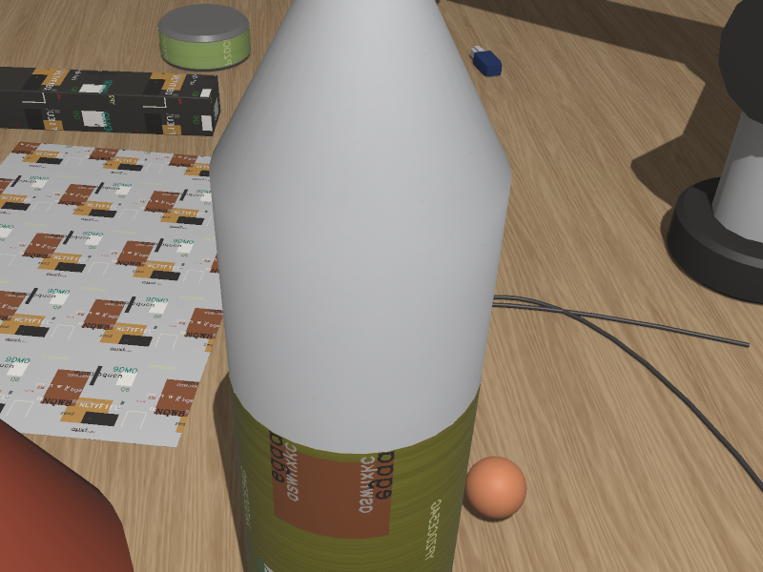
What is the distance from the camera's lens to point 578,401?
50.9 centimetres

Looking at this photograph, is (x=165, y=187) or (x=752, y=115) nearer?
(x=752, y=115)

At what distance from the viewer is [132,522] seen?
43.3 cm

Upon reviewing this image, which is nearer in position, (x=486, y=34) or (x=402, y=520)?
(x=402, y=520)

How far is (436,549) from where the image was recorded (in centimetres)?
32.7

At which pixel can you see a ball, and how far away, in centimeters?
[495, 487], 42.4 centimeters

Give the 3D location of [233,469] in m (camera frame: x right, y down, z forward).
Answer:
(-0.078, 0.096, 0.461)

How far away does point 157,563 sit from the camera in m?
0.42

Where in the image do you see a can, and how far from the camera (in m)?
[204, 37], 0.801 m

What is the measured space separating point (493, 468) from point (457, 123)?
242mm

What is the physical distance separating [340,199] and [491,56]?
661mm

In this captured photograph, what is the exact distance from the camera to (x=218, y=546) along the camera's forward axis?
0.42m

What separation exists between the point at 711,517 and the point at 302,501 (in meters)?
0.25

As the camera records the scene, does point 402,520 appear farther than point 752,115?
No

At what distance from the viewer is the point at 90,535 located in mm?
193

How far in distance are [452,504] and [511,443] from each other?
0.553 feet

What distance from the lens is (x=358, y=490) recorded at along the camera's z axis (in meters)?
0.28

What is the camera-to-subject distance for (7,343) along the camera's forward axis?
52.8cm

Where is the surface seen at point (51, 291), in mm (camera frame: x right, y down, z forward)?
(-212, 3, 567)
